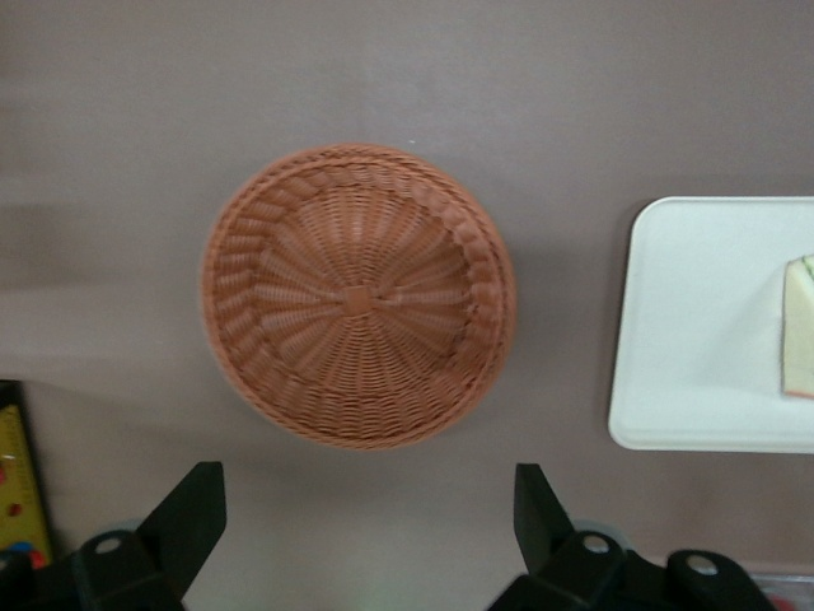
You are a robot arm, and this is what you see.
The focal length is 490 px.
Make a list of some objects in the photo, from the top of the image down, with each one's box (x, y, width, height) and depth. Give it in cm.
round wicker basket: [202, 144, 314, 305]; 49.6 cm
white tray: [609, 197, 205, 256]; 50.8 cm

